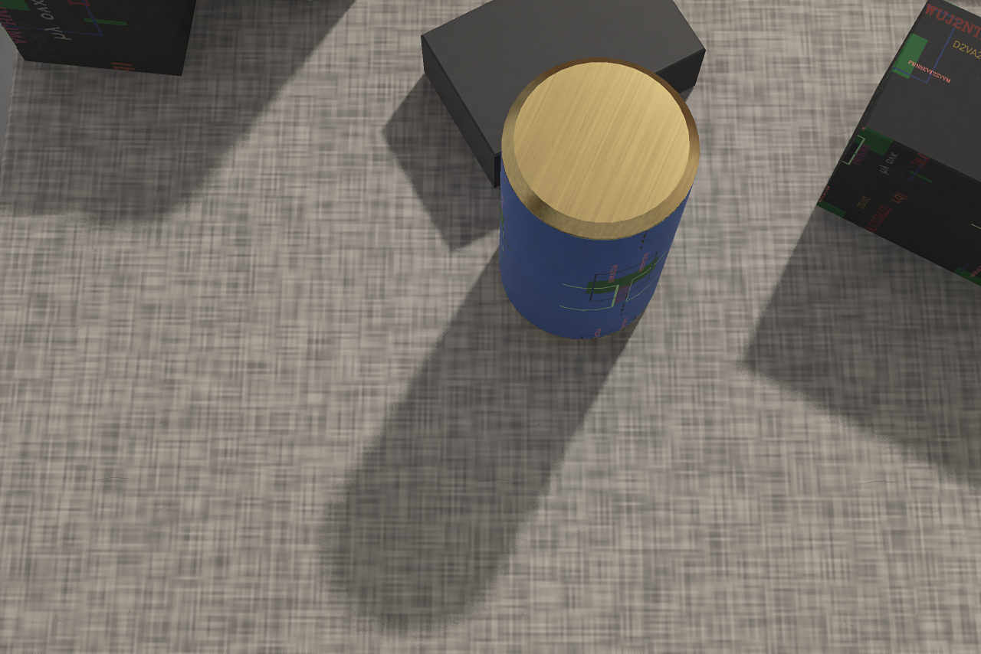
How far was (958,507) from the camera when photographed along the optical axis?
21.10 inches

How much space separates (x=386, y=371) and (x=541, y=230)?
4.92 inches

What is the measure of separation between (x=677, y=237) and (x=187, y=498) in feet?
0.742

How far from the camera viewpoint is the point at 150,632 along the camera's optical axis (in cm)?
52.1

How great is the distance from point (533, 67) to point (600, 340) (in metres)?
0.115

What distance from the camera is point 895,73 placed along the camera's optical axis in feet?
1.667

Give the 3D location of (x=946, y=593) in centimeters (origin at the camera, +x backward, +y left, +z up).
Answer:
(-52.6, -17.6, -10.3)

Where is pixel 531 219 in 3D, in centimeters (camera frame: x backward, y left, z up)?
(-45.2, -1.4, 3.6)

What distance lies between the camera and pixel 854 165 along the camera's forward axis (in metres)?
0.529

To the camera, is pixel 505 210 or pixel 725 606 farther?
pixel 725 606

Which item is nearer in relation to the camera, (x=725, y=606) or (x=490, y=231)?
(x=725, y=606)

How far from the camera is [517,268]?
0.509 metres

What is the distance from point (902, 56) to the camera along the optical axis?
0.510m

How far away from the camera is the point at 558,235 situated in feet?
1.473

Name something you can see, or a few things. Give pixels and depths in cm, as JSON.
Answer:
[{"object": "can", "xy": [592, 194], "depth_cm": 44.3}]

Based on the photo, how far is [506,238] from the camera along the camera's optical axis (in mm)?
500

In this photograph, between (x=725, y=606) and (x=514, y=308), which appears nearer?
(x=725, y=606)

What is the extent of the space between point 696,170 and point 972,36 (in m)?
0.142
